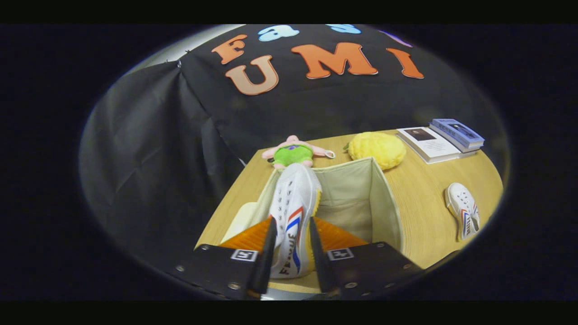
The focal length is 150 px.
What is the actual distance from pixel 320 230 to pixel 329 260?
0.046m

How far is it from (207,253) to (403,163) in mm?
514

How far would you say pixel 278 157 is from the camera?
0.475 m

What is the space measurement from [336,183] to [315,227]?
0.157m

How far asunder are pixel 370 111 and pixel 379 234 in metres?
0.694

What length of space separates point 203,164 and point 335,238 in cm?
95.7

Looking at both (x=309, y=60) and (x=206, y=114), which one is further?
(x=206, y=114)

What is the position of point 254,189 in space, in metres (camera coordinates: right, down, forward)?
(-0.132, 0.079, 0.471)

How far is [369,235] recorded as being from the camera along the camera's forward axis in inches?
8.90

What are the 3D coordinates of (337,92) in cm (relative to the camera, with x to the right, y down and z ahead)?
(21.1, -42.2, 61.0)

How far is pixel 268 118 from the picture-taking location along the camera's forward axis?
2.554ft

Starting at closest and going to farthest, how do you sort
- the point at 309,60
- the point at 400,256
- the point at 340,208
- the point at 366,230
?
the point at 400,256, the point at 366,230, the point at 340,208, the point at 309,60

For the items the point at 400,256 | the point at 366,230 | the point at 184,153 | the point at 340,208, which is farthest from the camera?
the point at 184,153

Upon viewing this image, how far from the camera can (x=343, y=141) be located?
592 millimetres

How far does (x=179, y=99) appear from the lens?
0.611 m

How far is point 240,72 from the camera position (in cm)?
59.7

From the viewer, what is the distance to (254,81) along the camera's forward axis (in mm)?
633

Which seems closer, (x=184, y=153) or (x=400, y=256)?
(x=400, y=256)

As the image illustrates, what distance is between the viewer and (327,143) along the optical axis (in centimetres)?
62.5

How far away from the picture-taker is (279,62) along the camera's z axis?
54.4 cm

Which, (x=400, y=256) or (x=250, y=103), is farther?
(x=250, y=103)

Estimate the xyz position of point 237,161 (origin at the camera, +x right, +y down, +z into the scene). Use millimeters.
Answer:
(-420, -60, 1038)

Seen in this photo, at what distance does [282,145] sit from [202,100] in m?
0.732
